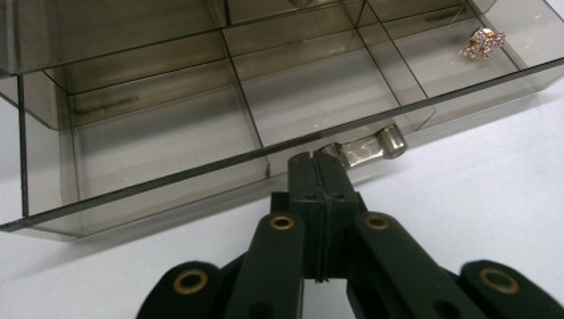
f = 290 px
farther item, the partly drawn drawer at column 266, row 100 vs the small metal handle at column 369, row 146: partly drawn drawer
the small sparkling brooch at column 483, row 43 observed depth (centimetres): 15
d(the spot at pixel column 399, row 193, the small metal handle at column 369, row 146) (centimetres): 4
